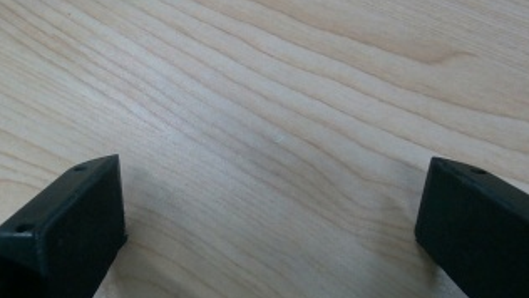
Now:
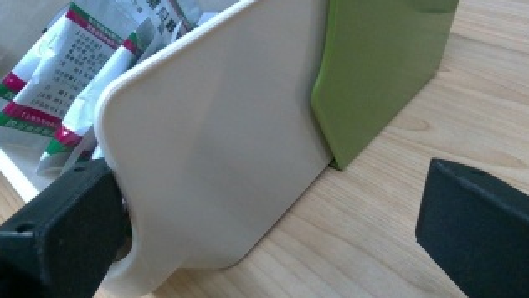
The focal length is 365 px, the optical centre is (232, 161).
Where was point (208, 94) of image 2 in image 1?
out of view
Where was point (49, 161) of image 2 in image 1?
out of view
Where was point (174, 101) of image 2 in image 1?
out of view
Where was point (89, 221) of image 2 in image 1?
on the gripper
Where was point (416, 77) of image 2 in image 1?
out of view
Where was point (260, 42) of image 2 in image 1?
out of view
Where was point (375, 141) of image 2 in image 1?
out of view
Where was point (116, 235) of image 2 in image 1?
on the gripper
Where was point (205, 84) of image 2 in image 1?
out of view
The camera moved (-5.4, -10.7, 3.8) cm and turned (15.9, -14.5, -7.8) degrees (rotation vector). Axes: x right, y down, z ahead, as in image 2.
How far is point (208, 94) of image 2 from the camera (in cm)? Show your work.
Same point in image 1: out of view, so can't triangulate
Depth ≈ 9.6 cm
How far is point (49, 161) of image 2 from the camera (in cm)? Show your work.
Same point in image 1: out of view, so can't triangulate
Depth ≈ 14.4 cm
